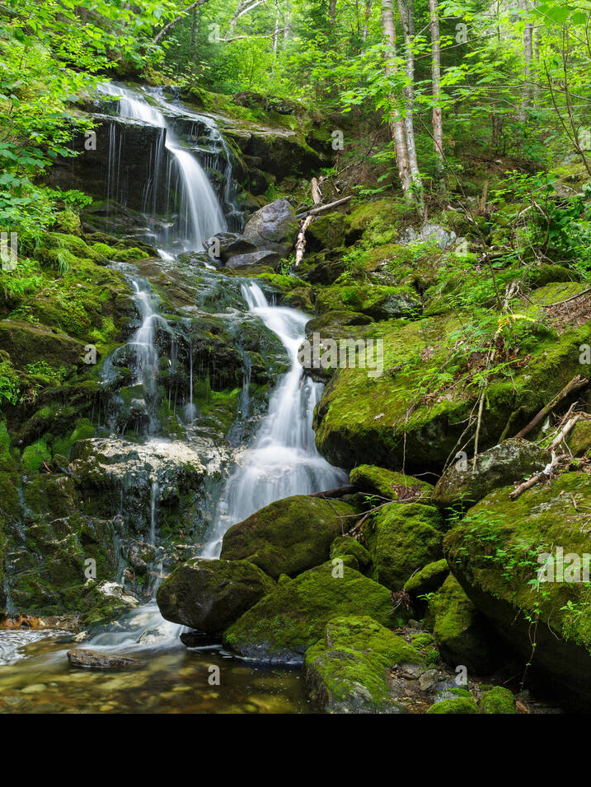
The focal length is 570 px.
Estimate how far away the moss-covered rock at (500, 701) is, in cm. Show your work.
Edge pixels: (479, 700), (515, 700)
True span ≈ 26.9 cm
Apparent span = 515 - 479 = 36 px
Depth = focal length × true span / apparent span = 570 × 26.9 / 36 = 425.9 cm
